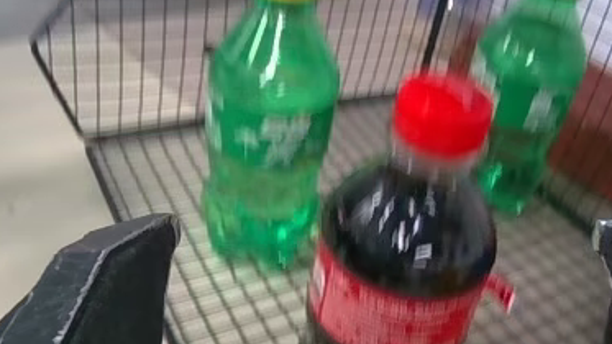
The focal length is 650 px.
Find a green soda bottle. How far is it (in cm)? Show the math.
Pixel: (274, 74)
Opposite edges: (209, 91), (331, 113)
Size in the image = sqrt((331 - 209)^2 + (113 - 91)^2) = 124 px
Actual size: about 5.6 cm
Depth = focal length * actual size / size in the image = 650 * 5.6 / 124 = 29.4 cm
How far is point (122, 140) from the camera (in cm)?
41.8
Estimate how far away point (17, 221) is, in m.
0.351
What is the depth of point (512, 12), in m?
0.348
